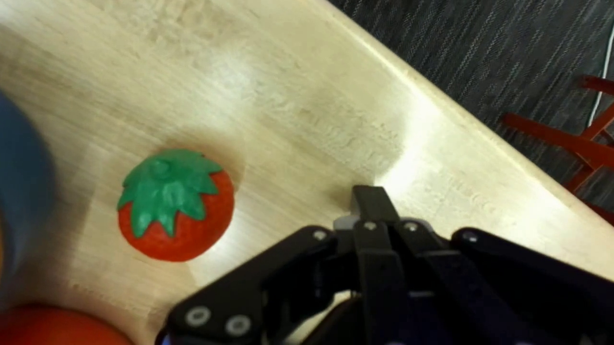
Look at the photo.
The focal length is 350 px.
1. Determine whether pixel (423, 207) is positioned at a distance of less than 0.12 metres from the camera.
nope
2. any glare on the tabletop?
Yes, a bright patch near the edge
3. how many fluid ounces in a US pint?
There are 16 US fluid ounces in a US pint.
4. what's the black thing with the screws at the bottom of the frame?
A gripper
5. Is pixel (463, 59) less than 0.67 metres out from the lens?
nope
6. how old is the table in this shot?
The photo doesn't show the table's age, so I can't tell.
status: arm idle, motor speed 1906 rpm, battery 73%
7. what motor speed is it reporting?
1906 rpm
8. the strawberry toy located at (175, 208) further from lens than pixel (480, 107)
nope
